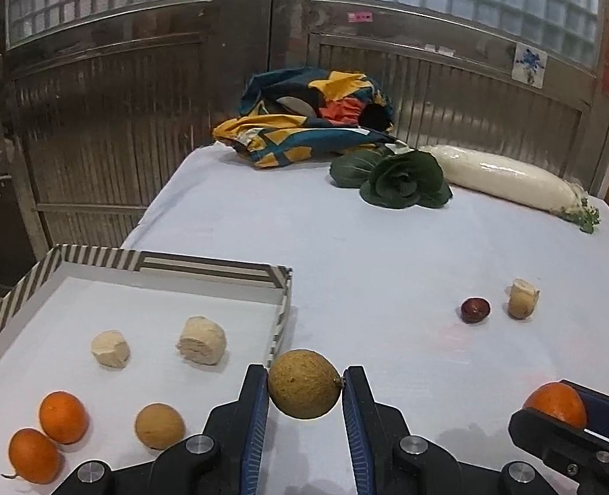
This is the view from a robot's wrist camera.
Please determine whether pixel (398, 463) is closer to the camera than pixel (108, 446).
yes
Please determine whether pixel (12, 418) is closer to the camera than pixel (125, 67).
yes
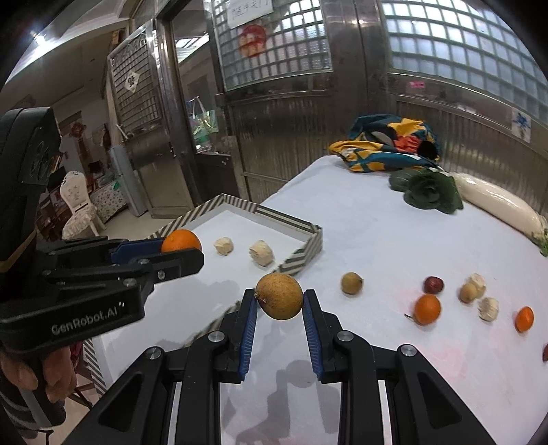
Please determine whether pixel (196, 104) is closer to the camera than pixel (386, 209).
no
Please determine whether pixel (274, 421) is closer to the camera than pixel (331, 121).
yes
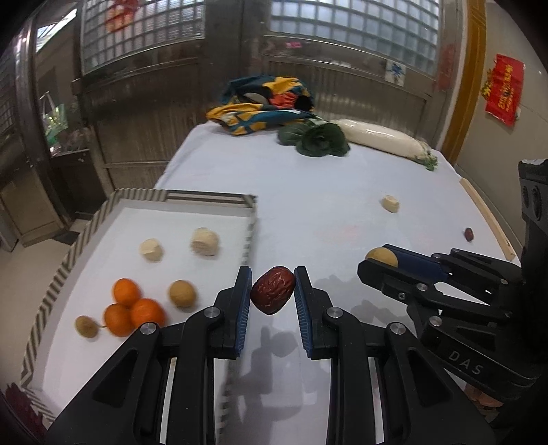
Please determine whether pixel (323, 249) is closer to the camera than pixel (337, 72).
yes
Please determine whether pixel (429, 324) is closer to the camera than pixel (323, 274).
yes
